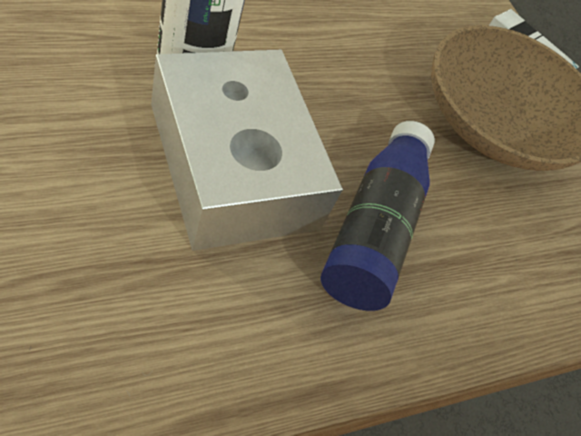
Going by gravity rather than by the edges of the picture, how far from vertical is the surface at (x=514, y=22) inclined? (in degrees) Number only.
90

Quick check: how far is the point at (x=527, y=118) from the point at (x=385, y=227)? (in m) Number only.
0.227

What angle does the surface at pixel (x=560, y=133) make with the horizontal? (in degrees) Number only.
37

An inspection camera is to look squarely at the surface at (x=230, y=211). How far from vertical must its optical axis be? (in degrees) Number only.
90

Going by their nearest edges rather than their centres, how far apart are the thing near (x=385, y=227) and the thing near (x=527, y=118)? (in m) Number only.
0.024

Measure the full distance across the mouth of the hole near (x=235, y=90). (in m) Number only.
0.017

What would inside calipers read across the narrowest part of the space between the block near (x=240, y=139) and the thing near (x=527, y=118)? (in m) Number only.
0.114

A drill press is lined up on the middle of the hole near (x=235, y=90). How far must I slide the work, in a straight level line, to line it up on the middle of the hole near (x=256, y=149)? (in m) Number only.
0.047

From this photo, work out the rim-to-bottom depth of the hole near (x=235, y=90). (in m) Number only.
0.010

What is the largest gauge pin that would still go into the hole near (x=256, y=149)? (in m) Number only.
0.032

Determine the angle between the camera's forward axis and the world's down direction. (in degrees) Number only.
36

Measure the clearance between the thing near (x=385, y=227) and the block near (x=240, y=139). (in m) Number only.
0.010

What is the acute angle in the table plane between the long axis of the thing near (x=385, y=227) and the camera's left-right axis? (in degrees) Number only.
68

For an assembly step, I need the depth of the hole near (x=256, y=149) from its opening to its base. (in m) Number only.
0.019

